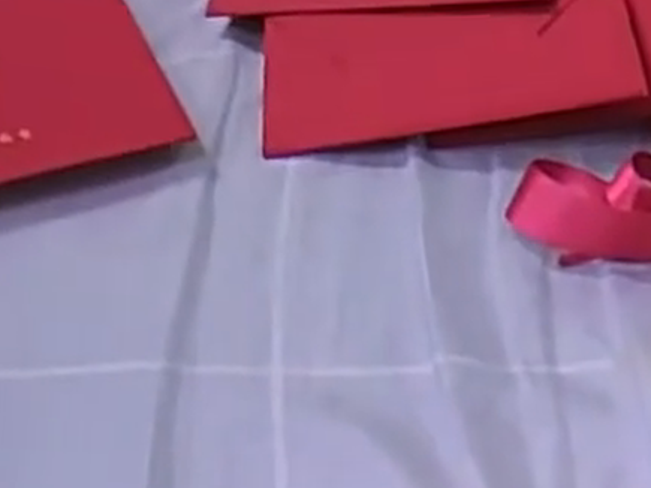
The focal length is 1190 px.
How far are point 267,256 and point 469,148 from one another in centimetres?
9.1

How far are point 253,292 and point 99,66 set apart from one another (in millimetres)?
123

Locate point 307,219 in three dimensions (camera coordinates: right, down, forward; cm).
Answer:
(-0.6, -0.8, 40.9)

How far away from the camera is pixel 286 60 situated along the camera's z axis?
45.5 cm

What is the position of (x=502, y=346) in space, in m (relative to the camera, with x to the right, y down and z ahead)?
(0.054, 0.031, 0.360)

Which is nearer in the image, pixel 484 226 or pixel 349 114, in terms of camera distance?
pixel 484 226

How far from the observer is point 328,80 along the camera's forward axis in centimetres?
44.8

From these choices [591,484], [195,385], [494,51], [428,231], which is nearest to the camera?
[591,484]

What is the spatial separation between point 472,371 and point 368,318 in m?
0.039

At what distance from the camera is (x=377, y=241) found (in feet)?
1.301

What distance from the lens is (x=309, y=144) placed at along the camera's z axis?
1.437 ft

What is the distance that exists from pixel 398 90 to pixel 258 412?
151 mm

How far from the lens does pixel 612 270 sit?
38.5 cm

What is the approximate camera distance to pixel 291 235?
403 millimetres

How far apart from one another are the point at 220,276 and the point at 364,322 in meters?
0.051

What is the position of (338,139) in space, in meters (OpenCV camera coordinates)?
(0.005, -0.038, 0.439)

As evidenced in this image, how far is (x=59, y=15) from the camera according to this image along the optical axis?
0.473 metres

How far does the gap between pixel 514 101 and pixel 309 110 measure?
7.6cm

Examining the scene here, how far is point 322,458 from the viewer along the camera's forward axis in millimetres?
332

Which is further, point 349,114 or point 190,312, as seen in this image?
point 349,114

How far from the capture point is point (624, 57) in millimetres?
420

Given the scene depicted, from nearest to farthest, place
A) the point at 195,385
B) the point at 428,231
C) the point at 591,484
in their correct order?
1. the point at 591,484
2. the point at 195,385
3. the point at 428,231

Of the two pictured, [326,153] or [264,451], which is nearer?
[264,451]
